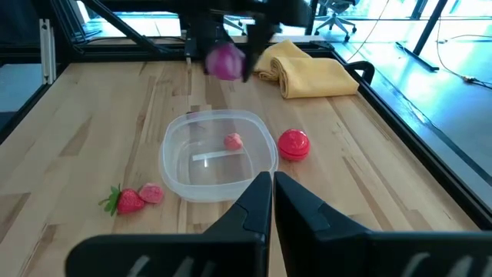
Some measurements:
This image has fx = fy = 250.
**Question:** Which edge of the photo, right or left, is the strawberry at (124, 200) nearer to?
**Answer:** left

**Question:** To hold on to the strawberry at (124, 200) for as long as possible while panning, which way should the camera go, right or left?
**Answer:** left

